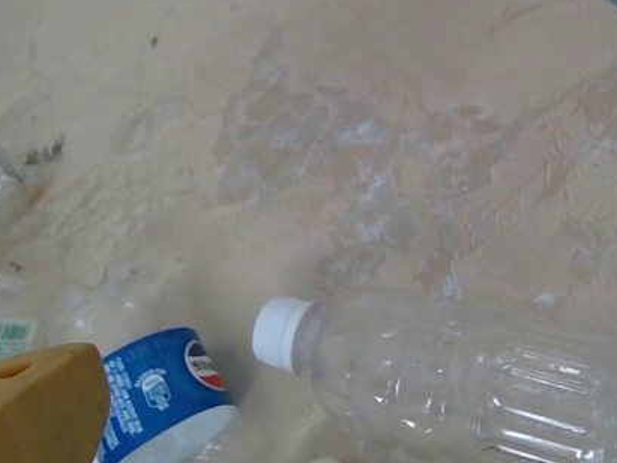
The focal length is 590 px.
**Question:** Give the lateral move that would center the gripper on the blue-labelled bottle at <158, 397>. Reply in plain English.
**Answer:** Laterally, the blue-labelled bottle at <158, 397> lies away from the gripper tips by 10.0 cm to the left.

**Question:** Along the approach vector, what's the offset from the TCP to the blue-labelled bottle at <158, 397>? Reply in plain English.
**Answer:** The forward offset of the blue-labelled bottle at <158, 397> from the gripper's fingertips along the gripper's pointing direction is 10.3 cm.

